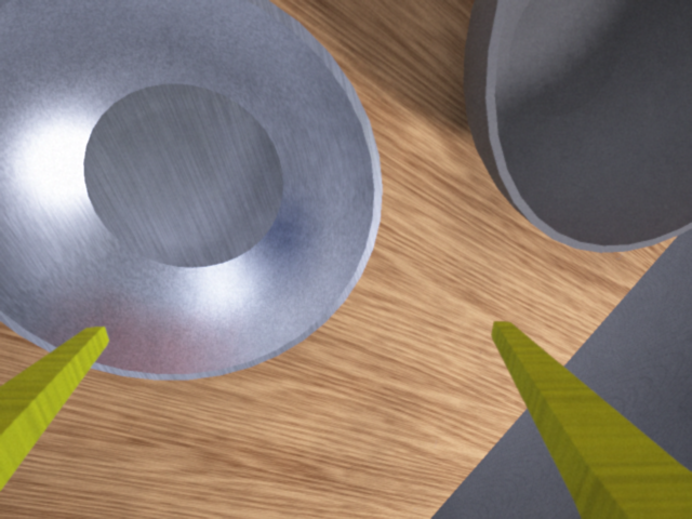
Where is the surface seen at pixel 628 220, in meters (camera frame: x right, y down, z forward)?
(0.121, -0.017, 0.178)

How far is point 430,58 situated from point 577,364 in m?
1.707

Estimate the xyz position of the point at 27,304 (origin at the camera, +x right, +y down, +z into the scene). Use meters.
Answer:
(-0.111, 0.016, 0.145)

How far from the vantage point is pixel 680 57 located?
185 mm

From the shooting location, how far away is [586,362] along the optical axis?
1.585 metres

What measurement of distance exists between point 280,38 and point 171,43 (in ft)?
0.126

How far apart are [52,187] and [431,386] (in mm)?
222

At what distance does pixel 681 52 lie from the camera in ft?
0.604

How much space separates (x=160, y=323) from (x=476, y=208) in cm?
15.7

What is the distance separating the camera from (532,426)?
1.681 metres

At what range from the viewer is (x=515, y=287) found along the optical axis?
24.2 cm

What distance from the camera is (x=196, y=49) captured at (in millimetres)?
140

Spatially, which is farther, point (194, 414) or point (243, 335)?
point (194, 414)

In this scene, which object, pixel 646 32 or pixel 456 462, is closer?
pixel 646 32

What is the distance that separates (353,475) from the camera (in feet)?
0.921

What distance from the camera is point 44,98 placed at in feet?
0.442

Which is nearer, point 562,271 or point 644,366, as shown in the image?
point 562,271
